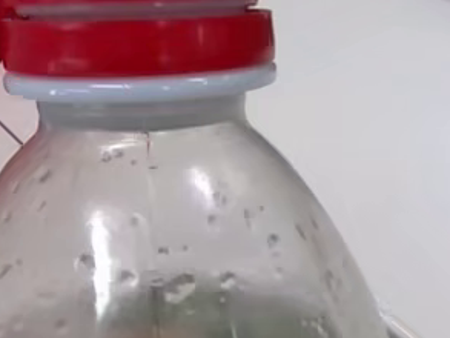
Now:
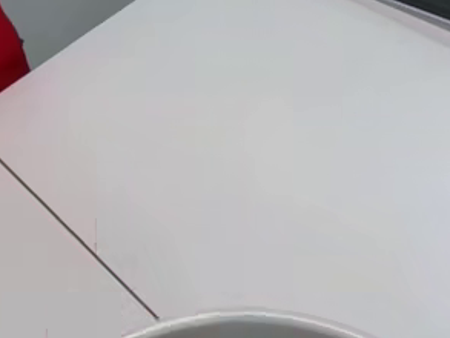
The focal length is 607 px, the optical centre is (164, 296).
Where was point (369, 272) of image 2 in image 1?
[363, 228]
